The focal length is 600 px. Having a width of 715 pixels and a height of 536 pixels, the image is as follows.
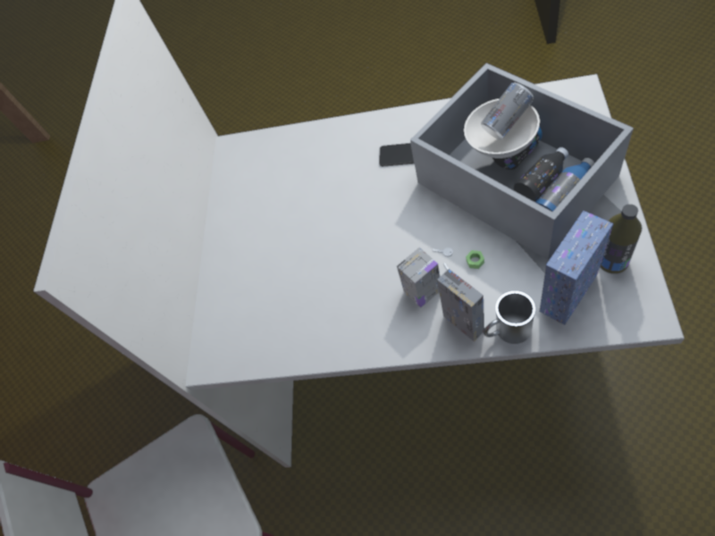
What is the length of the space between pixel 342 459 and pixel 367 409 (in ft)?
0.65

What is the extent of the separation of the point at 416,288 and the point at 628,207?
18.26 inches

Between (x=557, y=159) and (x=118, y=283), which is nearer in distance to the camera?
(x=118, y=283)

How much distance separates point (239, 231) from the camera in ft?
5.31

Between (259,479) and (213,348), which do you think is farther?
(259,479)

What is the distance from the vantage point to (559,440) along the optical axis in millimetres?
2018

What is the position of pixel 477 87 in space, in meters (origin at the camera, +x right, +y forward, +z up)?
(0.306, 1.518, 0.461)

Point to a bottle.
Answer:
[622,240]

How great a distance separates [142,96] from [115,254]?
0.42m

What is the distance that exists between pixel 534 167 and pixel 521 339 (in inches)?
16.54

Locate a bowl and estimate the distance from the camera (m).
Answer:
(509,140), 1.472 m

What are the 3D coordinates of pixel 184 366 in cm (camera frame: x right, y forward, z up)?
(-41.4, 142.8, -23.7)

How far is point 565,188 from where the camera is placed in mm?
1401

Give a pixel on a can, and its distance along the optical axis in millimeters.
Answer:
(507, 111), 1392 millimeters

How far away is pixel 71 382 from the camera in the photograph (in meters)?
2.51

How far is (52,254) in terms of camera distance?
100.9 cm

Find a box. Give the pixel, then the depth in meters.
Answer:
(574, 266), 1.145 meters

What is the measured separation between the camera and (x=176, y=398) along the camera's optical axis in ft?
7.79

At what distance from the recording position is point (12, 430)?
2.45m

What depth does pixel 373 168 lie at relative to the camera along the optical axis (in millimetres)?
1638

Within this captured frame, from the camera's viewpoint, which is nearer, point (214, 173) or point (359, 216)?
point (359, 216)
